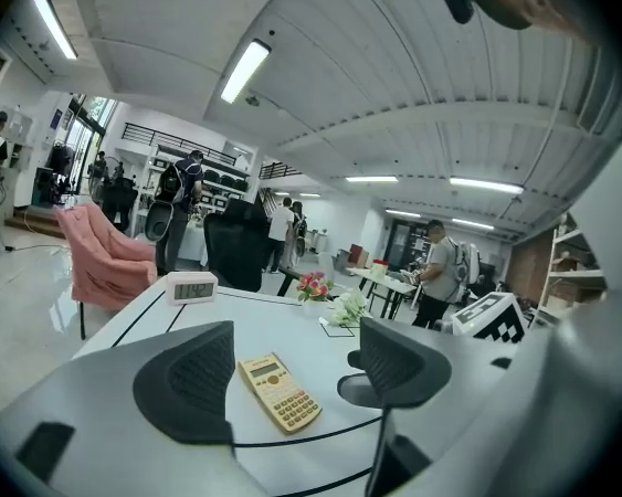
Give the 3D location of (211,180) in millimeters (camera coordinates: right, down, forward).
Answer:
(-1837, -1267, 2655)

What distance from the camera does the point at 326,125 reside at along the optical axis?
8.195 ft

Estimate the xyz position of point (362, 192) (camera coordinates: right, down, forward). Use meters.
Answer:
(1.539, -1.636, 4.671)

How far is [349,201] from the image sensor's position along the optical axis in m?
4.782

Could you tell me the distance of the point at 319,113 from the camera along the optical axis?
2.201 m

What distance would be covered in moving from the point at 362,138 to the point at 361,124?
494 millimetres

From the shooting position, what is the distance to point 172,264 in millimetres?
1715

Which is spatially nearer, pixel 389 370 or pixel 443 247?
pixel 389 370

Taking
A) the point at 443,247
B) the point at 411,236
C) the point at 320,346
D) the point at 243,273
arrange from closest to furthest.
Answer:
the point at 320,346 → the point at 243,273 → the point at 443,247 → the point at 411,236

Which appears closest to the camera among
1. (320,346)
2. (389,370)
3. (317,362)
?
(389,370)

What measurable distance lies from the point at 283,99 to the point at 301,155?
1.810m

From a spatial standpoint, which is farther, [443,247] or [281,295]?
[443,247]

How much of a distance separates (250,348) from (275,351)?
0.056 metres

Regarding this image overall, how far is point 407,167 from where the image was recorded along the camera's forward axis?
10.075ft

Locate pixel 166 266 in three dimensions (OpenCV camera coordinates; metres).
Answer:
(-1.816, 0.243, 1.671)

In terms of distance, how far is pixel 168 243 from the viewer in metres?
1.627

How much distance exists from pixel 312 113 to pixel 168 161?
99.60 inches

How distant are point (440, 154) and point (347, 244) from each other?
3198 millimetres

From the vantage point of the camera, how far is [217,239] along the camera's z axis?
3.146 feet

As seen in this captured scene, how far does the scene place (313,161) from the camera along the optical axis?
401.6 cm

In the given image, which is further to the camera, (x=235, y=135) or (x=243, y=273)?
(x=235, y=135)

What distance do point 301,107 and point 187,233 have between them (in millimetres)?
2589

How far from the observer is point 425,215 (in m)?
4.316
